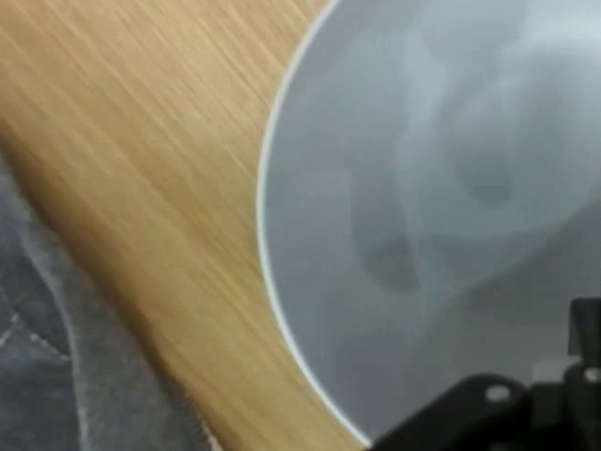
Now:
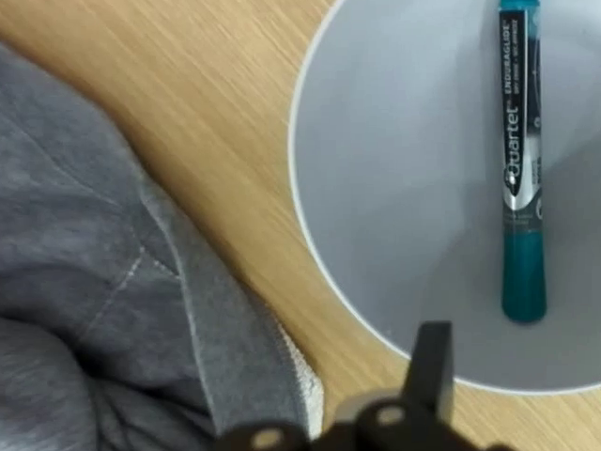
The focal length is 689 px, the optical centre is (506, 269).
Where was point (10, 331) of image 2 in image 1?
out of view
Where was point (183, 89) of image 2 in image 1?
[95, 107]
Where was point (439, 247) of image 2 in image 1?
[427, 320]
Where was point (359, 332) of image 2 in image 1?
[309, 430]
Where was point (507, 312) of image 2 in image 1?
hidden
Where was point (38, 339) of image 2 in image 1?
out of view
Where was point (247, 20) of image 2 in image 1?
[193, 24]
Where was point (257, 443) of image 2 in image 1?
on the gripper
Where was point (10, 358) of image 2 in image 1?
out of view
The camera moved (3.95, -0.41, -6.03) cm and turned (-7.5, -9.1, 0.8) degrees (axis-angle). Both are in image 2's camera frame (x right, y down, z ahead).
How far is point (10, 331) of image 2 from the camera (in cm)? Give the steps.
Same point in image 1: out of view, so can't triangulate
Depth ≈ 28.7 cm
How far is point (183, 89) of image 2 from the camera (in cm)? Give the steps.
Same point in image 1: (95, 107)
Lens distortion: small
Without the rotation = (95, 107) rotated by (7.5, 9.1, -0.8) degrees = (217, 30)
Disparity in y = 30 − 89 = -59 px
Pixels from centre = 30 − 269 = -239 px
Depth = (focal length × move down − pixels from centre × move ahead) / disparity = (689 × (-0.41) − (-239) × (-6.03)) / (-59) = (-282.49 − 1441.17) / (-59) = -1723.66 / (-59) = 29.2 cm
